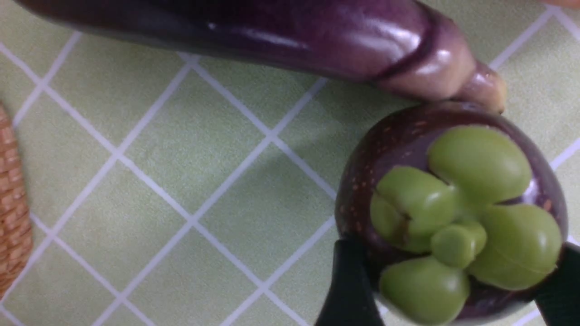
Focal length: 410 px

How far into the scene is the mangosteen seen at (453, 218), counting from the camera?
About 9.1 cm.
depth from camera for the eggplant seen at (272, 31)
About 10.4 cm.
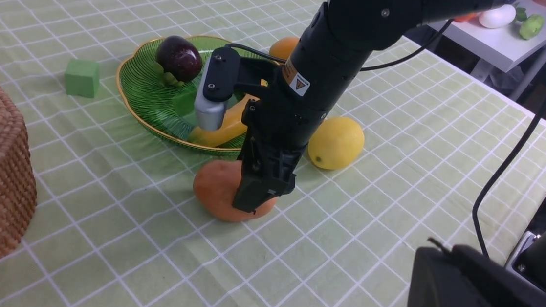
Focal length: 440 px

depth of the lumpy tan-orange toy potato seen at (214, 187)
About 46.9 cm.
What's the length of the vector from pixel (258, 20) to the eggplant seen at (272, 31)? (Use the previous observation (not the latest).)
About 0.4 cm.
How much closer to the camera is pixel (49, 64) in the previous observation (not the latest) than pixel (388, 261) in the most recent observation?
37.5 cm.
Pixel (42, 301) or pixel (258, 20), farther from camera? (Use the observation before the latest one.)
Pixel (42, 301).
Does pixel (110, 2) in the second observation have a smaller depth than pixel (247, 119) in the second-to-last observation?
No.
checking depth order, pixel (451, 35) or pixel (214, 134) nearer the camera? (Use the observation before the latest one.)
Pixel (451, 35).
